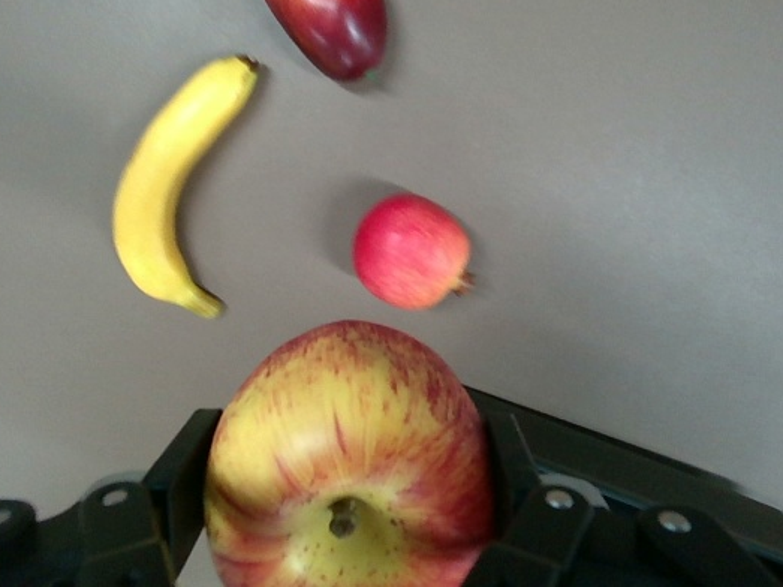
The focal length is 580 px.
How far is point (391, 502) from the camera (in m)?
0.12
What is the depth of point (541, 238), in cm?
43.8
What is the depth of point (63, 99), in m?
0.42
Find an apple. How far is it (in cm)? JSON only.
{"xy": [348, 460], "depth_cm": 12.1}
